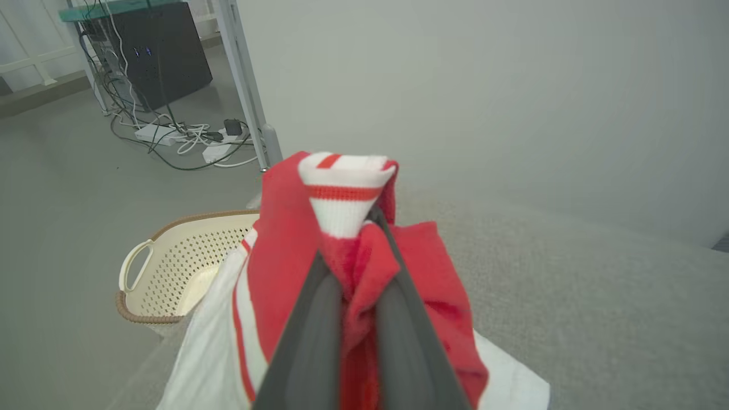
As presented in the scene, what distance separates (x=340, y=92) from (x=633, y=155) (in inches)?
20.68

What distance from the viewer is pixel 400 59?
49.2 cm

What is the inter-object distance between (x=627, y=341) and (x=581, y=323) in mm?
27

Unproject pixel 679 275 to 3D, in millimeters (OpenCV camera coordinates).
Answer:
(250, 62, 211)

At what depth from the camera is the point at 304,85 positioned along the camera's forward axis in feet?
1.99

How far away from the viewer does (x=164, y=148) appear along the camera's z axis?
3.665 ft

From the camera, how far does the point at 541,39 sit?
39.3 centimetres

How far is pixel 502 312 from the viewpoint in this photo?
0.19m

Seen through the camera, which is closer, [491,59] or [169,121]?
[491,59]

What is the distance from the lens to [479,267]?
8.83 inches

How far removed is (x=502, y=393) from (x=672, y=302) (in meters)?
0.16

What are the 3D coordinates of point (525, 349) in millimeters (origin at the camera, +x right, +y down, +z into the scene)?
(99, 95, 172)

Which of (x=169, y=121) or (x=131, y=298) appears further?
(x=169, y=121)

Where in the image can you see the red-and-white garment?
(279,245)

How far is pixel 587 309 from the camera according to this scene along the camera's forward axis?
191mm

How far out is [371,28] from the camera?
0.48 metres

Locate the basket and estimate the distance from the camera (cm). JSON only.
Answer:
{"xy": [171, 257], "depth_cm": 59.2}

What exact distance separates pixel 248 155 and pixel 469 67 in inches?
33.54

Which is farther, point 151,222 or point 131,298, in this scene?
point 151,222
